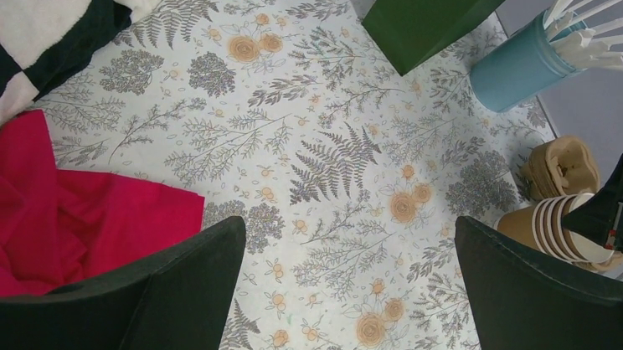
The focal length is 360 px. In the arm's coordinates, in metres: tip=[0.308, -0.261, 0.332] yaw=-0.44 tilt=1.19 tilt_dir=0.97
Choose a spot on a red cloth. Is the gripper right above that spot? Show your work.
Red cloth: pixel (87, 220)
Where the gripper would land: (252, 258)
Gap right in the picture ≈ -0.168 m
Gap up in the picture ≈ 0.031 m
Picture right, in the arm's axes = (cos(yaw), sin(yaw)) = (cos(-0.44), sin(-0.44)) = (0.905, -0.426)
Picture up, in the arm's axes = (-sin(yaw), cos(yaw)) = (0.426, 0.905)
Move = gap right · picture right + gap up · picture up = -0.168 · (0.905, -0.426) + 0.031 · (0.426, 0.905) = (-0.139, 0.100) m
Target = tip + move = (0.308, -0.261) + (-0.139, 0.100) = (0.169, -0.161) m
Length of the move = √((-0.139)² + 0.100²) = 0.171 m
Lined up (within 0.02 m)? 0.171 ≥ 0.02, so no
